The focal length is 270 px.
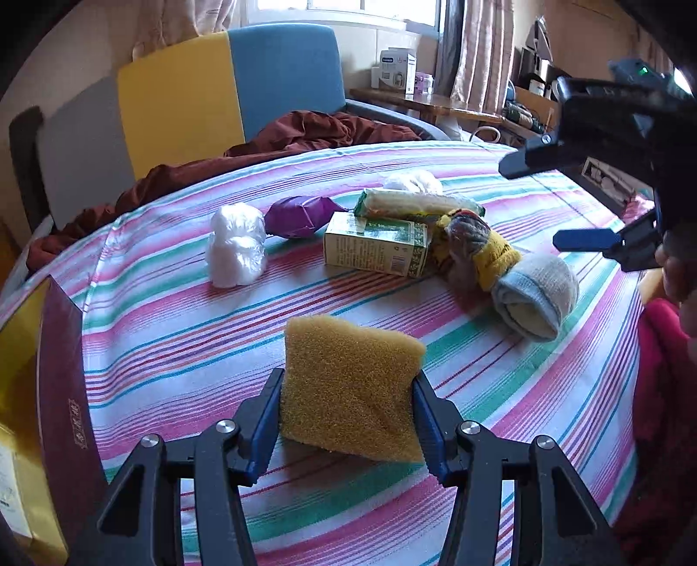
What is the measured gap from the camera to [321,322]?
0.107m

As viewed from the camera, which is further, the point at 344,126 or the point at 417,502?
the point at 344,126

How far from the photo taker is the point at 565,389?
127 millimetres

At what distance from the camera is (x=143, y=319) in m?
0.156

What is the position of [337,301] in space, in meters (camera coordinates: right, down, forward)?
(-0.006, -0.002, 0.174)

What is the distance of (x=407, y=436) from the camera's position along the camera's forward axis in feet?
0.317

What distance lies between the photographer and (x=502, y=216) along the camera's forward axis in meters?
0.262

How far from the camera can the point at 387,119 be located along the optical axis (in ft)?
2.054

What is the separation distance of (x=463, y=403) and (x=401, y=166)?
1.034ft

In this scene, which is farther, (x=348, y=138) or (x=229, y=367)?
(x=348, y=138)

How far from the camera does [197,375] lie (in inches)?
5.29

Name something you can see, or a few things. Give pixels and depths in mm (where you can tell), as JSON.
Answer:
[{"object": "open box", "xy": [55, 392]}, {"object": "white plastic wad", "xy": [238, 245], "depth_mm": 167}, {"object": "red garment", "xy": [658, 392]}, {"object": "sponge", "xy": [348, 382], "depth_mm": 101}, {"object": "striped bedspread", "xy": [183, 348], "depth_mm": 145}]

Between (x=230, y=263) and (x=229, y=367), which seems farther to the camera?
(x=230, y=263)

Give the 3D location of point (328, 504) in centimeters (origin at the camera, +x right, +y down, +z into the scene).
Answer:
(-0.8, 9.0, 9.5)

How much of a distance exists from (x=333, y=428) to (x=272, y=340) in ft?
0.244

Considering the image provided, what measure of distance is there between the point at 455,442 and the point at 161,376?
0.158 meters

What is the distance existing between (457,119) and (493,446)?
1.210m

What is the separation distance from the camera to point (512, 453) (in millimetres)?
62
